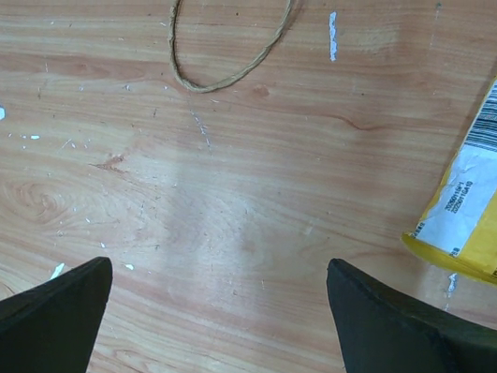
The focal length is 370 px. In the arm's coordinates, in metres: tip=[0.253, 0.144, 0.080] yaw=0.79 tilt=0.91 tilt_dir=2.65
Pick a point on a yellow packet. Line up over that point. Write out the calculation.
Yellow packet: at (475, 229)
Spot straight below the gripper: (262, 252)
Gap right in the picture: about 0.103 m
Gap up in the picture: about 0.016 m
Picture right, in the arm's axes = (cos(yaw), sin(yaw)) = (cos(0.79), sin(0.79)) = (0.704, 0.710)
Picture up, in the arm's axes = (-sin(yaw), cos(yaw)) = (-0.710, 0.704)
Move = gap right * picture right + gap up * picture up = 0.103 * (0.704, 0.710) + 0.016 * (-0.710, 0.704) = (0.061, 0.084) m
Target = tip + move = (0.253, 0.144) + (0.061, 0.084) = (0.314, 0.228) m
Length of the move = sqrt(0.061^2 + 0.084^2) = 0.104 m
Already lined up (within 0.02 m)? 0.104 >= 0.02, so no
